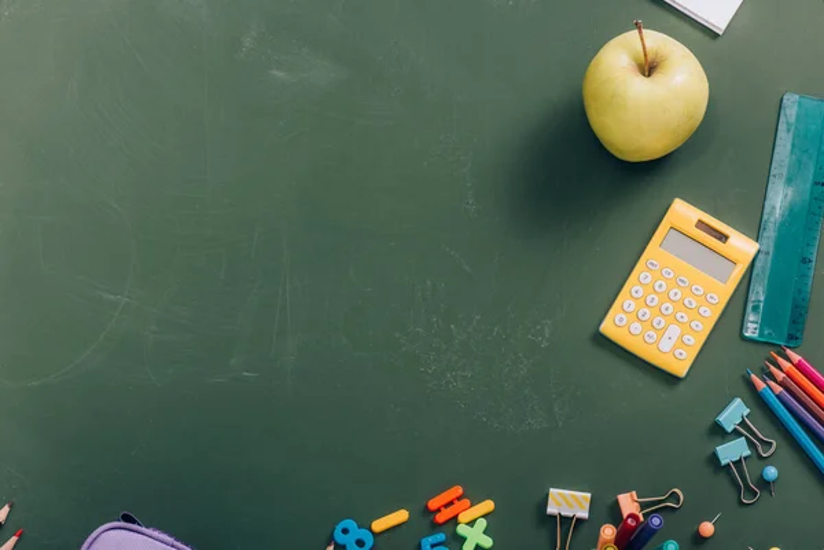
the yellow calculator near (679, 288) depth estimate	86.2 cm.
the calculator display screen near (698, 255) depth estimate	86.5 cm.
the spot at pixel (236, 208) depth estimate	87.9 cm.
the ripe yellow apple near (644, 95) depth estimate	82.3 cm.
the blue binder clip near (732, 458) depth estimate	86.4 cm.
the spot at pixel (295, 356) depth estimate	87.6 cm.
